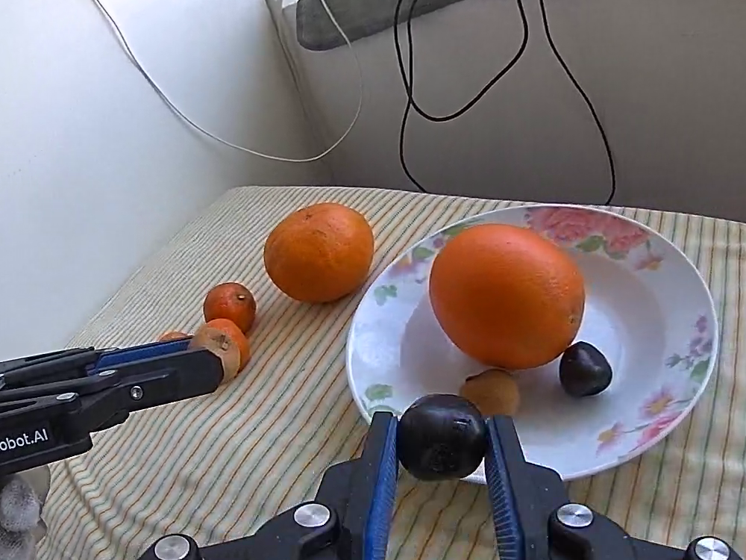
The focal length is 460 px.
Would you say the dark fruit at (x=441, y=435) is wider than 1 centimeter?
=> yes
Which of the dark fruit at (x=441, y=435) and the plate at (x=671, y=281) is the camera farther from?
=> plate
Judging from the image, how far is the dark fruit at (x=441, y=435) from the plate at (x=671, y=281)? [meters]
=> 0.159
